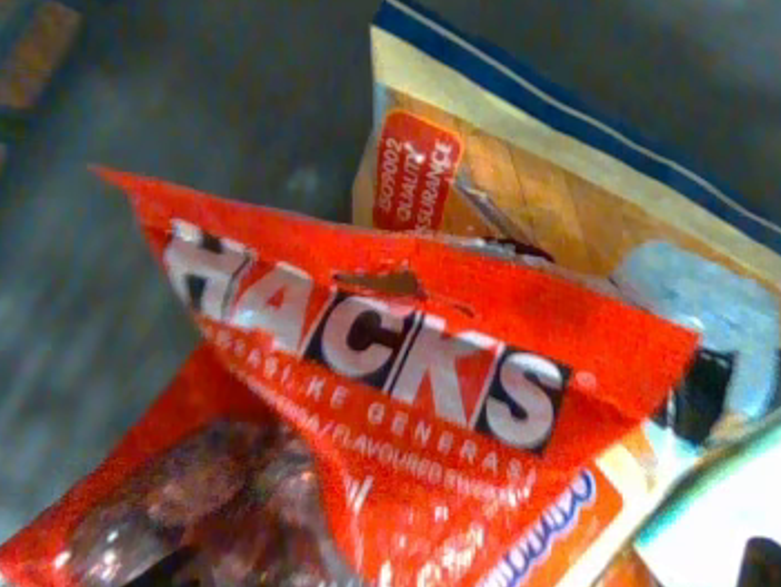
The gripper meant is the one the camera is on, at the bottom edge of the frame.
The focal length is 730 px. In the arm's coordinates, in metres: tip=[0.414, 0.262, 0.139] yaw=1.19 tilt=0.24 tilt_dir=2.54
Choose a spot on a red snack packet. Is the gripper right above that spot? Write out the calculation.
Red snack packet: pixel (458, 371)
Spot straight below the gripper: (463, 436)
Gap right in the image ≈ -0.001 m
Gap up in the image ≈ 0.013 m
Image right, in the arm's axes = (cos(yaw), sin(yaw)) = (cos(1.19), sin(1.19)) = (0.372, 0.928)
Image up, in the arm's axes = (-sin(yaw), cos(yaw)) = (-0.928, 0.372)
Move = gap right · image right + gap up · image up = -0.001 · (0.372, 0.928) + 0.013 · (-0.928, 0.372) = (-0.012, 0.004) m
New position = tip + move = (0.414, 0.262) + (-0.012, 0.004) = (0.402, 0.266) m
Distance to move = √((-0.012)² + 0.004²) = 0.013 m
Lined up (within 0.02 m)? 0.013 < 0.02, so yes
